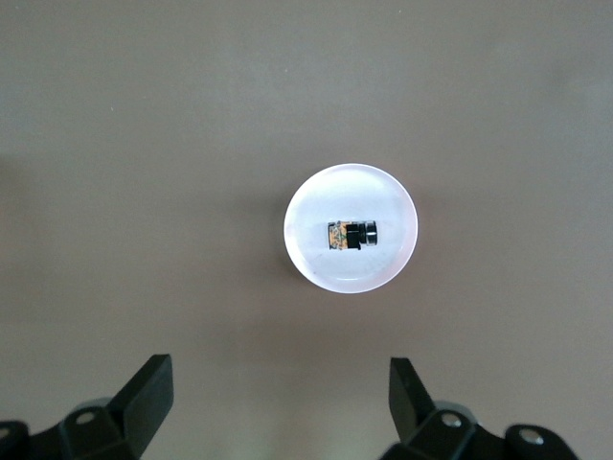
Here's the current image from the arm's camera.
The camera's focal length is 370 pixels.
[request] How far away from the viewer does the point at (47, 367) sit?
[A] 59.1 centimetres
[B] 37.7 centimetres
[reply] [A] 59.1 centimetres
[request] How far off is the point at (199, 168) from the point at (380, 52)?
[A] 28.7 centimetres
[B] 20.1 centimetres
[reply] [A] 28.7 centimetres
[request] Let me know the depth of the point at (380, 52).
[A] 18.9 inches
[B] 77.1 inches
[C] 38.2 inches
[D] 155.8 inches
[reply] [A] 18.9 inches
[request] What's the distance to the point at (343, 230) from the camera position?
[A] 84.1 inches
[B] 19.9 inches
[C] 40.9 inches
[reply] [B] 19.9 inches
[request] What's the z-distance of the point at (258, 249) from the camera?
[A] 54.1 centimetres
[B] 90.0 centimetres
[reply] [A] 54.1 centimetres
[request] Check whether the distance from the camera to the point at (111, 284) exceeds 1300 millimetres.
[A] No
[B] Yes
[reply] [A] No
